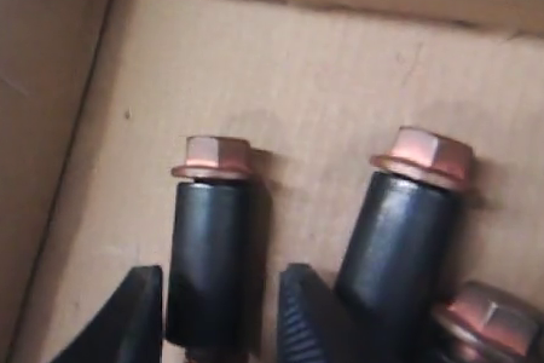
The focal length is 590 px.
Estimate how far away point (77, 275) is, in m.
0.146
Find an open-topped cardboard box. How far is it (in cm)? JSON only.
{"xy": [116, 21], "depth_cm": 15.1}
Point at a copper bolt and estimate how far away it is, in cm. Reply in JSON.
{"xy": [213, 157], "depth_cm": 11.8}
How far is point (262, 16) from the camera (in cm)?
13.7
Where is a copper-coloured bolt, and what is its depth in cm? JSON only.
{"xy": [423, 156], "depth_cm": 10.4}
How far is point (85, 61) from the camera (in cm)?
14.9
